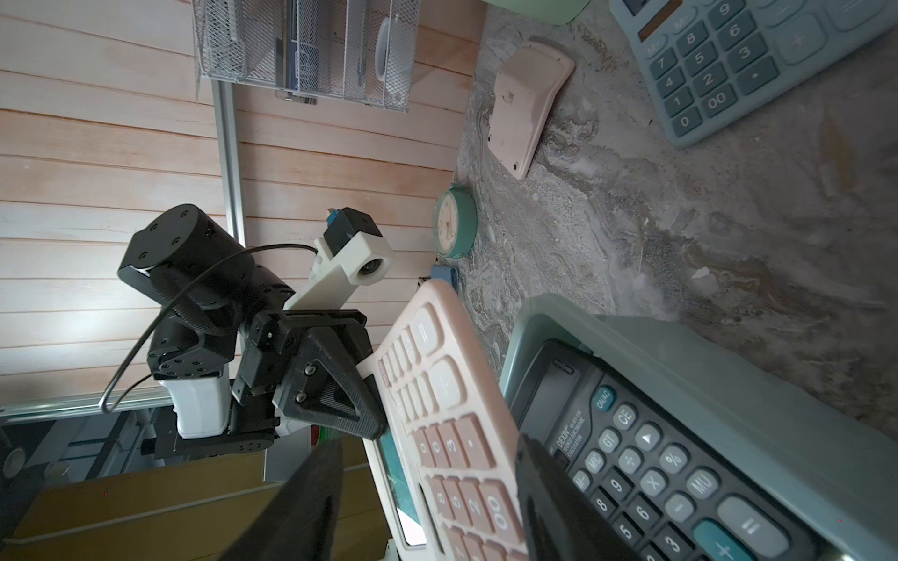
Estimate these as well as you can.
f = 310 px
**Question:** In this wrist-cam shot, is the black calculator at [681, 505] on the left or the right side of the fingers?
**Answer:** Easy: right.

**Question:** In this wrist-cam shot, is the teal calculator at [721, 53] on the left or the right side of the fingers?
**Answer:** Easy: right.

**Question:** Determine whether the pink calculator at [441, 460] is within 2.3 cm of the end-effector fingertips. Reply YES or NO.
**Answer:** NO

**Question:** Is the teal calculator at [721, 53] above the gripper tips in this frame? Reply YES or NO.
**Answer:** YES.

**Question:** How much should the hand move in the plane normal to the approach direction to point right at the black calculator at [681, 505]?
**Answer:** You'd move 5.4 in right and 3.7 in down.

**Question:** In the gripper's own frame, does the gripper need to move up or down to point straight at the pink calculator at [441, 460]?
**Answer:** In the gripper's frame, pointing straight at the pink calculator at [441, 460] requires the gripper to move down.

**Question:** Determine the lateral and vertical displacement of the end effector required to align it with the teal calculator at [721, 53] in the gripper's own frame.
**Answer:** It's 8.2 in right and 4.8 in up in the gripper's frame.

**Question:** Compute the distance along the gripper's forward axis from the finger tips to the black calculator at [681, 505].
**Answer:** 1.6 in from the fingertips.

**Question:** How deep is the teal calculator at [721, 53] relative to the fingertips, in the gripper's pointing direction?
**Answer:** 8.3 in forward.

